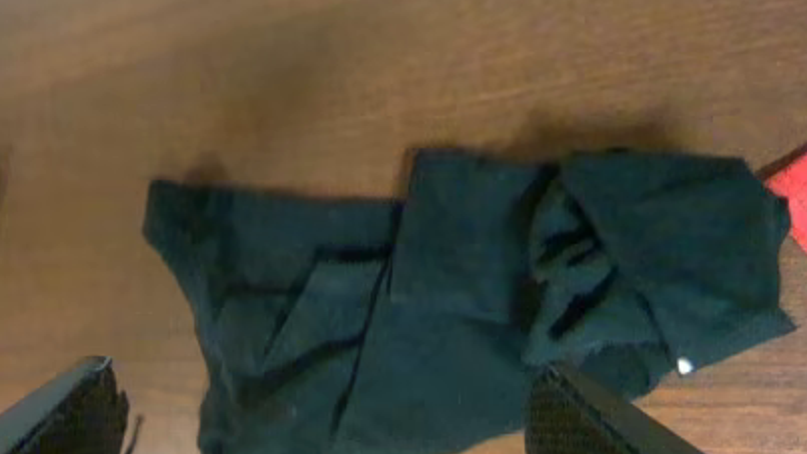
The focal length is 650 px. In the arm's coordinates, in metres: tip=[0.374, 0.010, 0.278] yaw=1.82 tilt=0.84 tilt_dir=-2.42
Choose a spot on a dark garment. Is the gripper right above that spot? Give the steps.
Dark garment: at (389, 309)
Where the gripper would land: (569, 367)
Gap right in the picture ≈ -0.090 m
Gap up in the picture ≈ 0.030 m
Picture right, in the arm's axes = (cos(yaw), sin(yaw)) = (cos(1.82), sin(1.82)) = (-0.247, 0.969)
Picture up, in the arm's axes = (-sin(yaw), cos(yaw)) = (-0.969, -0.247)
Move = gap right × picture right + gap up × picture up = -0.090 × (-0.247, 0.969) + 0.030 × (-0.969, -0.247) = (-0.007, -0.095) m
New position = tip + move = (0.374, 0.010) + (-0.007, -0.095) = (0.367, -0.085) m
Distance to move = √((-0.007)² + (-0.095)²) = 0.095 m
Lined up (within 0.02 m)? 0.095 ≥ 0.02, so no
